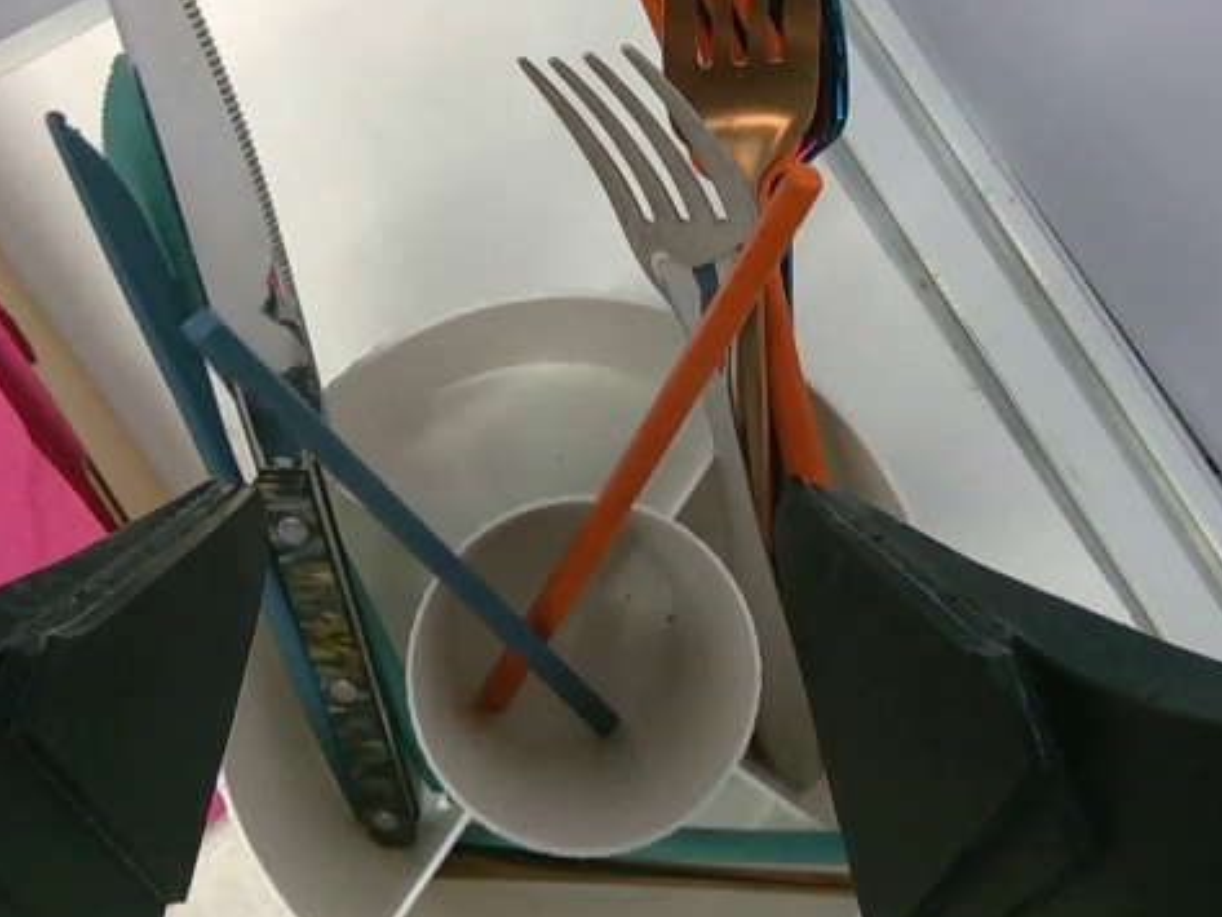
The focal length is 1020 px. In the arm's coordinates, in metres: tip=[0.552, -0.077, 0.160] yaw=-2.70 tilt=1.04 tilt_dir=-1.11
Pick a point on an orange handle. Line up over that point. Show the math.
Orange handle: at (799, 184)
Where the gripper would land: (509, 501)
Gap right in the picture ≈ 0.041 m
Gap up in the picture ≈ 0.043 m
Picture right, in the arm's axes = (cos(yaw), sin(yaw)) = (cos(-2.70), sin(-2.70)) = (-0.904, -0.427)
Picture up, in the arm's axes = (-sin(yaw), cos(yaw)) = (0.427, -0.904)
Move = gap right × picture right + gap up × picture up = 0.041 × (-0.904, -0.427) + 0.043 × (0.427, -0.904) = (-0.019, -0.056) m
Goal = tip + move = (0.552, -0.077) + (-0.019, -0.056) = (0.533, -0.133) m
Length of the move = √((-0.019)² + (-0.056)²) = 0.059 m
Lined up to begin with (within 0.02 m)? 0.059 ≥ 0.02, so no
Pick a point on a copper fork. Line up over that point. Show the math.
Copper fork: at (753, 94)
Where the gripper would land: (509, 501)
Gap right in the picture ≈ 0.042 m
Gap up in the picture ≈ 0.070 m
Picture right, in the arm's axes = (cos(yaw), sin(yaw)) = (cos(-2.70), sin(-2.70)) = (-0.904, -0.427)
Picture up, in the arm's axes = (-sin(yaw), cos(yaw)) = (0.427, -0.904)
Move = gap right × picture right + gap up × picture up = 0.042 × (-0.904, -0.427) + 0.070 × (0.427, -0.904) = (-0.008, -0.081) m
Goal = tip + move = (0.552, -0.077) + (-0.008, -0.081) = (0.544, -0.158) m
Length of the move = √((-0.008)² + (-0.081)²) = 0.081 m
Lined up to begin with (within 0.02 m)? 0.081 ≥ 0.02, so no
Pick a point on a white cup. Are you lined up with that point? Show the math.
White cup: at (662, 636)
Where the gripper would land: (509, 501)
Gap right in the picture ≈ 0.037 m
Gap up in the picture ≈ -0.031 m
Picture right, in the arm's axes = (cos(yaw), sin(yaw)) = (cos(-2.70), sin(-2.70)) = (-0.904, -0.427)
Picture up, in the arm's axes = (-sin(yaw), cos(yaw)) = (0.427, -0.904)
Move = gap right × picture right + gap up × picture up = 0.037 × (-0.904, -0.427) + (-0.031) × (0.427, -0.904) = (-0.047, 0.012) m
Goal = tip + move = (0.552, -0.077) + (-0.047, 0.012) = (0.505, -0.065) m
Length of the move = √((-0.047)² + 0.012²) = 0.049 m
Lined up (within 0.02 m)? 0.049 ≥ 0.02, so no
